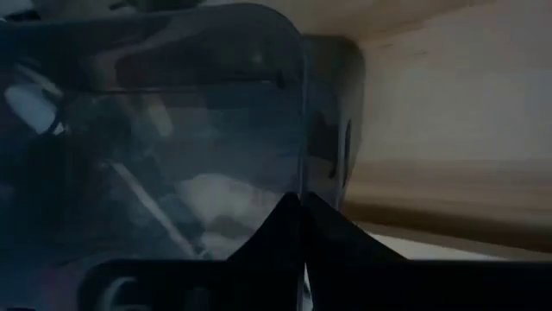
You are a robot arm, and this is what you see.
[request] Report the depth value at pixel (442, 101). Give it in centimetres.
[reply] 20.1 cm
[request] Report the depth value at pixel (523, 53). Give it in centimetres.
[reply] 16.3 cm
[request] Report the depth value at pixel (385, 14). Give it in centimetres.
[reply] 18.6 cm
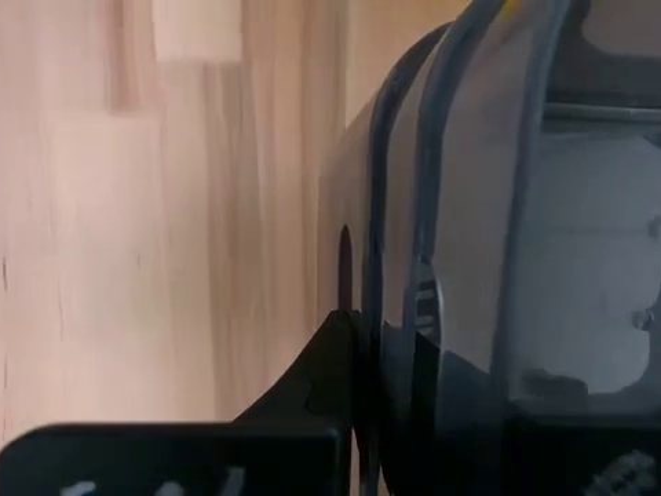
[request] Report the depth value at pixel (405, 409). Give it in centimetres.
[reply] 7.5 cm
[request] Report the depth value at pixel (216, 166). Give it in centimetres.
[reply] 22.2 cm
[request] Report the depth value at pixel (265, 341). Give it in centimetres.
[reply] 23.3 cm
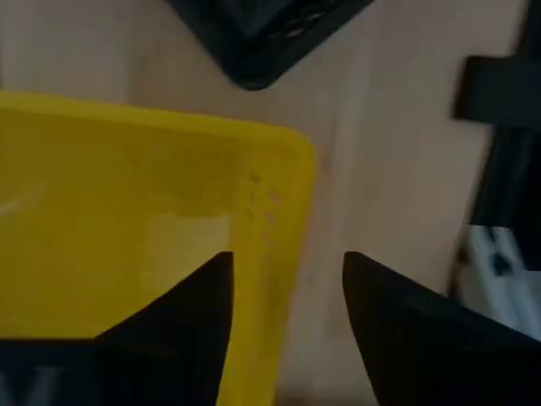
[request] Report the depth value at pixel (473, 108). Give it in centimetres.
[reply] 16.8 cm
[request] Report the depth value at pixel (205, 97). Give it in centimetres.
[reply] 14.9 cm
[request] Report the depth value at pixel (109, 319). Give it in centimetres.
[reply] 16.7 cm
